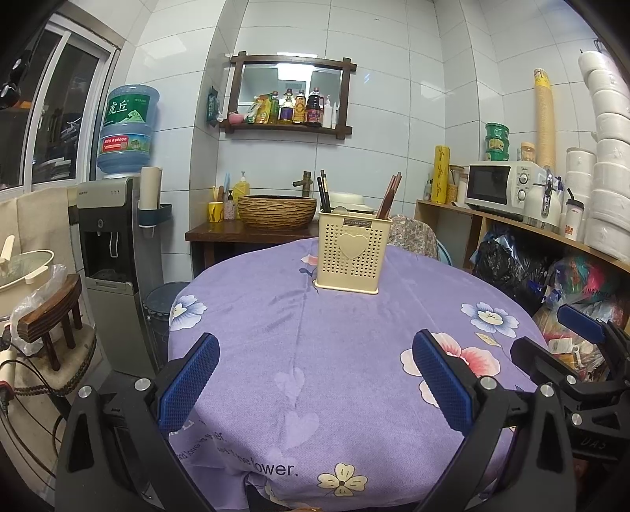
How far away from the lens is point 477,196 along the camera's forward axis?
1.006 metres

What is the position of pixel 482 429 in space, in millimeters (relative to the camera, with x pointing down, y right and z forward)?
(45, 46, 42)

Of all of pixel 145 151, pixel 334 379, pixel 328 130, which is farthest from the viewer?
pixel 328 130

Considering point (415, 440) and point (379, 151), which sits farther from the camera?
point (379, 151)

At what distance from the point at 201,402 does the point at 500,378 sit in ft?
1.230

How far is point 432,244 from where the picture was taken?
1072 mm

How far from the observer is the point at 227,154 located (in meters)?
1.254

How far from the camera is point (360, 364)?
281 mm

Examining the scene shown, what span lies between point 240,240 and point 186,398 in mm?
940

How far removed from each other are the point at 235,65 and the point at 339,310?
1544 mm

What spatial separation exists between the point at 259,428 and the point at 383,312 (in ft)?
0.973

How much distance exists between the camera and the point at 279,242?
38.78 inches

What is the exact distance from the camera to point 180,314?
341mm

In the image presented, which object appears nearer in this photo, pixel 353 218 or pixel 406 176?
pixel 353 218

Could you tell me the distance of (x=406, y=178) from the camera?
4.648ft

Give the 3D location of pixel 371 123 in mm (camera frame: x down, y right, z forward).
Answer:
(-869, 346, 1283)

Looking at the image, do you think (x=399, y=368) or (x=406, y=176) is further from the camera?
(x=406, y=176)

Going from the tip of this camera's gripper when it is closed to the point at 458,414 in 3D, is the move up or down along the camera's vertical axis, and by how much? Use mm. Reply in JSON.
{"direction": "down", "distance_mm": 17}

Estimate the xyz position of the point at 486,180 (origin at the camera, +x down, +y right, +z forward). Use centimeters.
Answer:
(-42.0, 84.8, 92.7)

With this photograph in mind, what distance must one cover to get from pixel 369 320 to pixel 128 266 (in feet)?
2.960

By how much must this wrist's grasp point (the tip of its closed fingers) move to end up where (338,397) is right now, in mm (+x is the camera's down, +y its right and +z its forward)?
(106, 25, 97)

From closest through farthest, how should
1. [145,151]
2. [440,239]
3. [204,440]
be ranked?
[204,440] < [145,151] < [440,239]

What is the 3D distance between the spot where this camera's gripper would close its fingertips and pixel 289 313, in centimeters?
26.2

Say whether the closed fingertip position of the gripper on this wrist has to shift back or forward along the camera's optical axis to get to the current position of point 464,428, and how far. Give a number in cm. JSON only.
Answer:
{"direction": "back", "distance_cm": 7.7}

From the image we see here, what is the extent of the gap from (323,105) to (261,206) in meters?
0.729

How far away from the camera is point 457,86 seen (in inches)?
42.22

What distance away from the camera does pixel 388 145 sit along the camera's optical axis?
1337mm
